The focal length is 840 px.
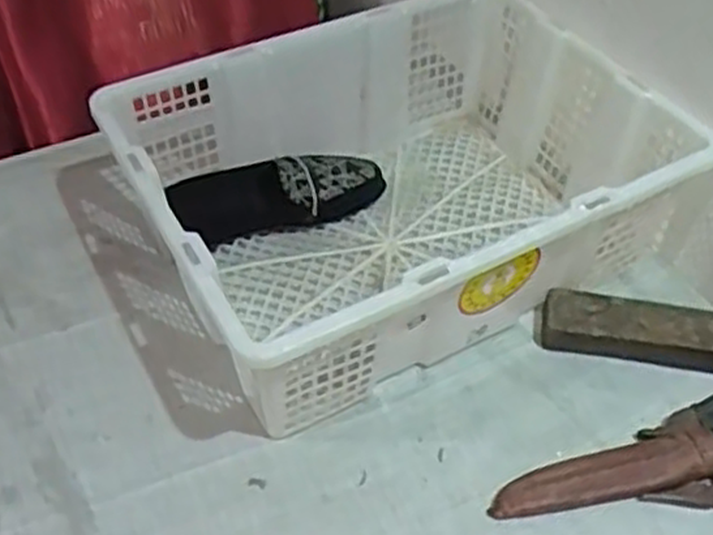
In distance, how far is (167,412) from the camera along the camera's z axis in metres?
0.723

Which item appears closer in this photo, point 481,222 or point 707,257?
point 707,257

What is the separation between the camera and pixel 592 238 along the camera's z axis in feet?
2.408

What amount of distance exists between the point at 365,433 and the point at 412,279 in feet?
0.560

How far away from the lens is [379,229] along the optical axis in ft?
2.879

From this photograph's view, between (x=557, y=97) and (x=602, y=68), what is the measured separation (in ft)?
0.252

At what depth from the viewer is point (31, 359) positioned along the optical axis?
73.9cm

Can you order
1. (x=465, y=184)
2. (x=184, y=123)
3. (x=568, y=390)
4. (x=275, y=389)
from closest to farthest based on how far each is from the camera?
(x=275, y=389)
(x=568, y=390)
(x=184, y=123)
(x=465, y=184)

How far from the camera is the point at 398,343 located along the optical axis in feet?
2.421

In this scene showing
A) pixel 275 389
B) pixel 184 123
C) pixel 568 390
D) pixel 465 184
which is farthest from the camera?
pixel 465 184

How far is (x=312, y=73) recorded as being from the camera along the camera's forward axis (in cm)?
85.4

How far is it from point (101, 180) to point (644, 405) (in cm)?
58.4

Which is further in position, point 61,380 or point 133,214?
point 133,214

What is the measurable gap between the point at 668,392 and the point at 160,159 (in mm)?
529

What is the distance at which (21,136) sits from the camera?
102.4 cm

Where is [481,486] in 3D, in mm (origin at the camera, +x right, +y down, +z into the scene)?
(101, 176, 688)

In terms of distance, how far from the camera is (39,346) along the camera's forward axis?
2.459ft

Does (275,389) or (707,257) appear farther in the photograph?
(707,257)

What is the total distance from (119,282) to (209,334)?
4.31 inches

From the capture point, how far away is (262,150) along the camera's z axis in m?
0.890

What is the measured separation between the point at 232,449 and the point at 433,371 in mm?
193

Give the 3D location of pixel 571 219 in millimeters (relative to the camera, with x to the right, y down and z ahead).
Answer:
(170, -38, 670)

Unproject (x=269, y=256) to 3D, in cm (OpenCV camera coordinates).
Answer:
(-8.7, -1.1, 83.9)
